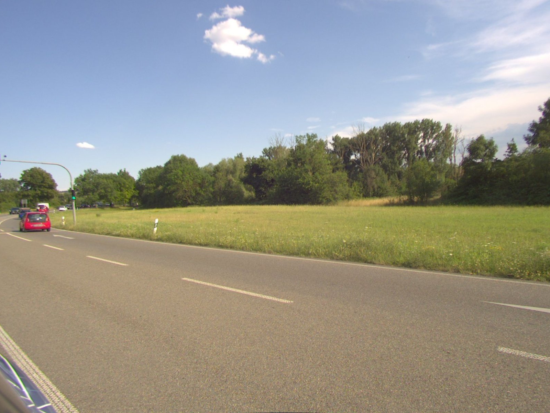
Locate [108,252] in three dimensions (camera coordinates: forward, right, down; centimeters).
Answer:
(1285, -611, 163)

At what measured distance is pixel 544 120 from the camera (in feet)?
123

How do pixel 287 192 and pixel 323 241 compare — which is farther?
pixel 287 192

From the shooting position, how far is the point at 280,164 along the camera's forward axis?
76.1 m

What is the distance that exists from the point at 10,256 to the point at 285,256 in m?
9.76

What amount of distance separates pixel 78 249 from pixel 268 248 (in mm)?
8020

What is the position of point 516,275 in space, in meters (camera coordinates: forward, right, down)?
(6.65, 4.81, 1.33)

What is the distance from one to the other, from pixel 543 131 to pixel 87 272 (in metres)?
43.2

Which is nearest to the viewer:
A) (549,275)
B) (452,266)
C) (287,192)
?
(549,275)

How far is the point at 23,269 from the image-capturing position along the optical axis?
367 inches

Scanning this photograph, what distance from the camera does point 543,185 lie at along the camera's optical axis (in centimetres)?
3320

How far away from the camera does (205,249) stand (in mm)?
13159

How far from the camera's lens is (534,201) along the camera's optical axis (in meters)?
33.5

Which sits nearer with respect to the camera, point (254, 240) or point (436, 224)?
point (254, 240)

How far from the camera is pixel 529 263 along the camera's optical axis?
7.03 metres

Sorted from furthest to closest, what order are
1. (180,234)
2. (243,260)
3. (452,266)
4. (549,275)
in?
(180,234)
(243,260)
(452,266)
(549,275)

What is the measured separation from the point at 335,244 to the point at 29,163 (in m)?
29.4

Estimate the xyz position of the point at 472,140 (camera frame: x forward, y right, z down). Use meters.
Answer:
(39.15, 23.07, -7.42)

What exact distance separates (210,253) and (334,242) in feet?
14.1

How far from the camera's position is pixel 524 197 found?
113 ft

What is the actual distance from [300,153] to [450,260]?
5361 cm

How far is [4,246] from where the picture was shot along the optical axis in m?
16.1

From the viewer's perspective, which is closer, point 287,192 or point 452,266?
point 452,266
